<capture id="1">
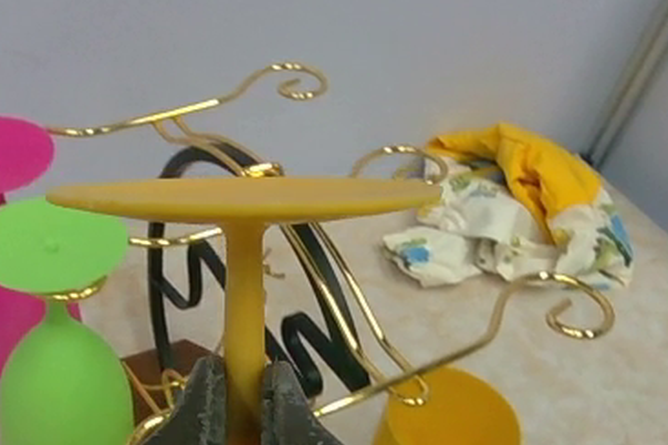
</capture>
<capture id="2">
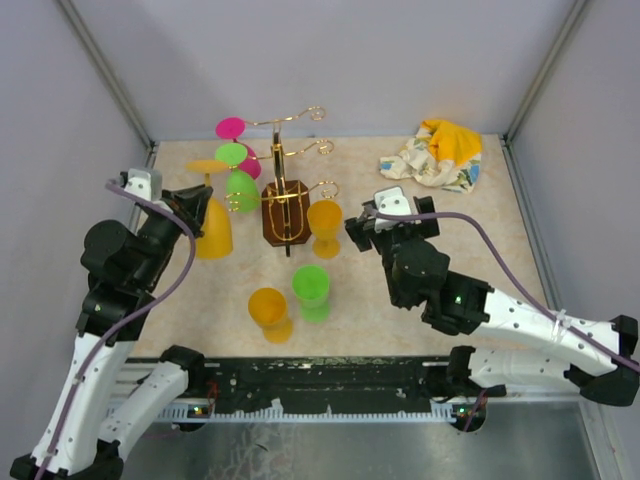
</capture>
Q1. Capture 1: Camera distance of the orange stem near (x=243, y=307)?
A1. 134 millimeters

